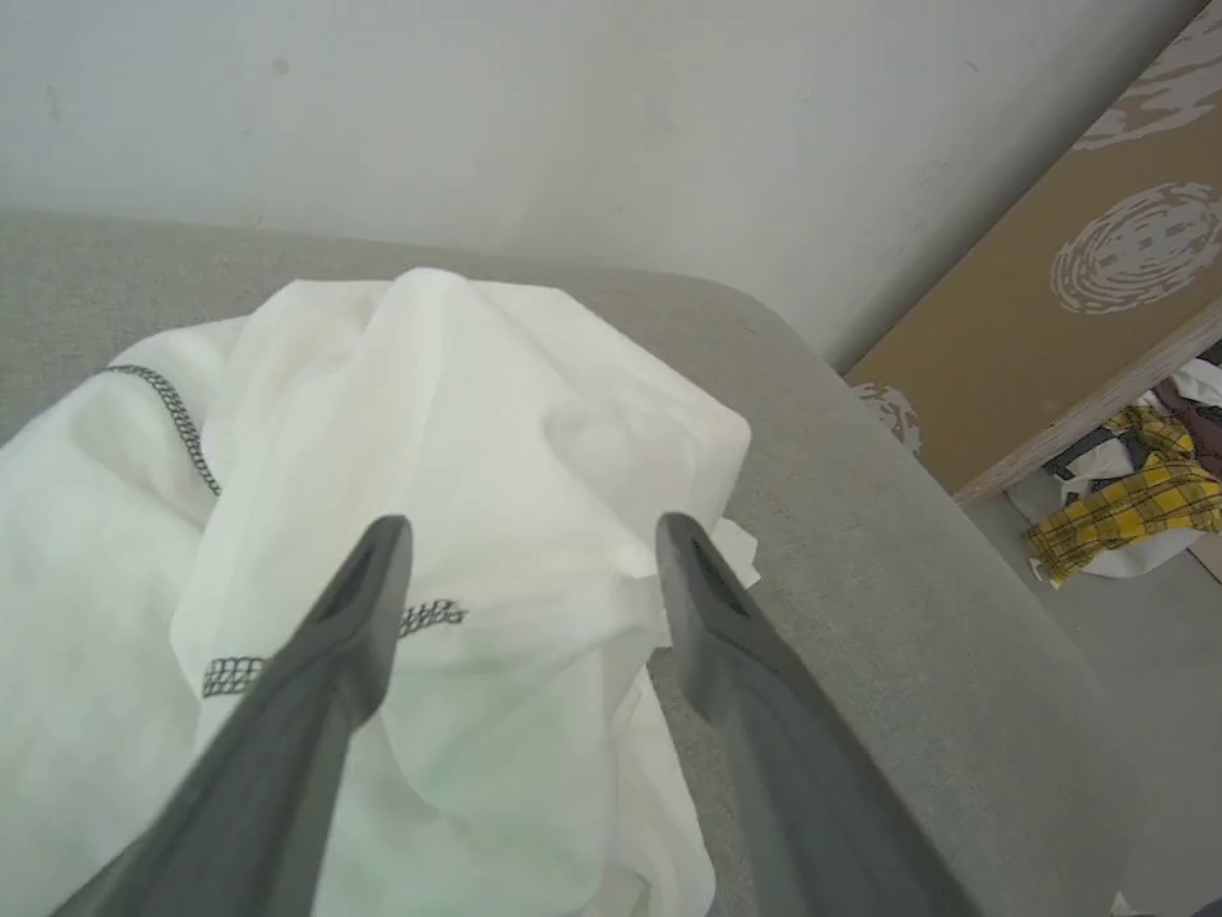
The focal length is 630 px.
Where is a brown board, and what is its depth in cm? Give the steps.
Pixel: (1147, 256)
Edge pixels: (1067, 153), (1220, 302)
Size in the image = √((1220 − 1067)² + (302 − 153)²) = 214 px
True size ≈ 24.6 cm
Depth = focal length × true size ÷ size in the image = 630 × 24.6 ÷ 214 = 72.4 cm
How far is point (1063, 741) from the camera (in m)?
0.322
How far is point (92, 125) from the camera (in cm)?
36.4
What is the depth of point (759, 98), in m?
0.551
